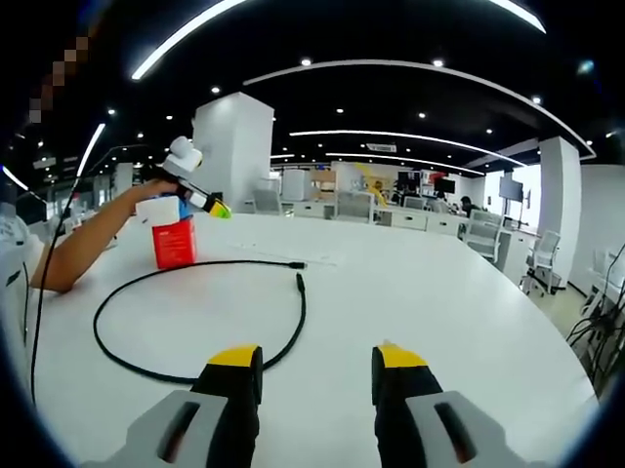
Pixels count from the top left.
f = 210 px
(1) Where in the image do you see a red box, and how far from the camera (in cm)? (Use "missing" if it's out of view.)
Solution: (173, 244), 34.6 cm
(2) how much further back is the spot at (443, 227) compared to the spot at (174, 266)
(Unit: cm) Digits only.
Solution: 163.3
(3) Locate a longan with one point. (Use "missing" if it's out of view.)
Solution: missing
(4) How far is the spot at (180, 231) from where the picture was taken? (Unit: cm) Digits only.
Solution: 34.8
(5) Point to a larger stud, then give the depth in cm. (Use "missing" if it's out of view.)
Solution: missing
